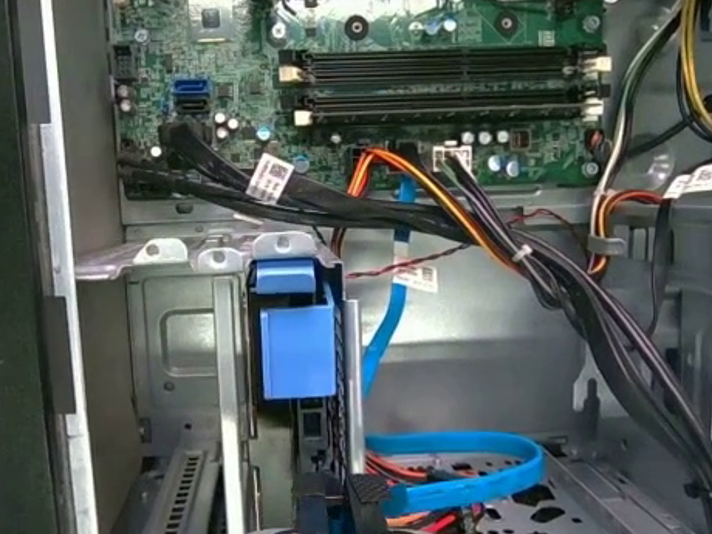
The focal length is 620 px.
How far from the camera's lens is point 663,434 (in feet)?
0.753

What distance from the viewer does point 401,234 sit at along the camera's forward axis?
278mm

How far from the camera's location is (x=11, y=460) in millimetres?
152

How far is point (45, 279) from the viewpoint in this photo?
0.501 feet

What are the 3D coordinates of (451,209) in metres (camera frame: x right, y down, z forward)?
(0.040, -0.025, 0.268)

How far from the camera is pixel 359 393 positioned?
0.631 feet

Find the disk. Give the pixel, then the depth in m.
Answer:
(297, 339), 0.175 m

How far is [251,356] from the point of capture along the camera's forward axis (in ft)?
0.580

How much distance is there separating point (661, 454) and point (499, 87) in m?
0.193

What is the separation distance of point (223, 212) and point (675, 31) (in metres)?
0.243

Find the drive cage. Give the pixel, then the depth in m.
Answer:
(169, 254), 0.166 m

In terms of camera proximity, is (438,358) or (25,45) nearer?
(25,45)

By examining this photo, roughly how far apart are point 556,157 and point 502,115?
0.038 metres

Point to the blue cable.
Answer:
(463, 486)

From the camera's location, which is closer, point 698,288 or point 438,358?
point 698,288

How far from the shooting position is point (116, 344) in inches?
11.34

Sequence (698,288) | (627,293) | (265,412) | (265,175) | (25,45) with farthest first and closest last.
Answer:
1. (627,293)
2. (698,288)
3. (265,175)
4. (265,412)
5. (25,45)

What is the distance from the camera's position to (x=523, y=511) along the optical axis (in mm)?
296

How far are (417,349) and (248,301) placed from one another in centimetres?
18.8

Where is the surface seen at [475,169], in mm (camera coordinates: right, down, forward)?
(61, -50, 322)
